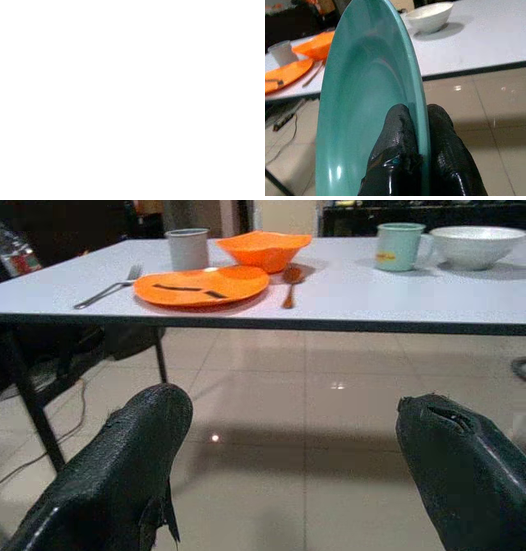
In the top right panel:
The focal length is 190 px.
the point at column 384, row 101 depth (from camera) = 13.6 centimetres
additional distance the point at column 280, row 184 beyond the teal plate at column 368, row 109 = 83.5 centimetres
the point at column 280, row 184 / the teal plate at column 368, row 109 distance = 110.0 centimetres
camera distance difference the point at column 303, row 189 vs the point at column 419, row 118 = 102.1 centimetres
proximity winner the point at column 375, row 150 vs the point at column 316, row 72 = the point at column 375, row 150
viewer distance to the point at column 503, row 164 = 89.7 centimetres
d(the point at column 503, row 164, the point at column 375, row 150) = 103.0 centimetres
